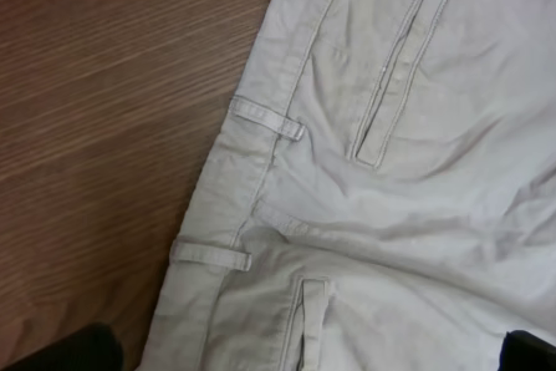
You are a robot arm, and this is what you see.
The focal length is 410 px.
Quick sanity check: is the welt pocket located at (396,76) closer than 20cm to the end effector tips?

no

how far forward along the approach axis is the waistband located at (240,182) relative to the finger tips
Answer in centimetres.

19cm

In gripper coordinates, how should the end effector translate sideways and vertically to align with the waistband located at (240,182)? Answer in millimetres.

left 49mm and down 43mm

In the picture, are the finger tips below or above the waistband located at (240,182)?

below

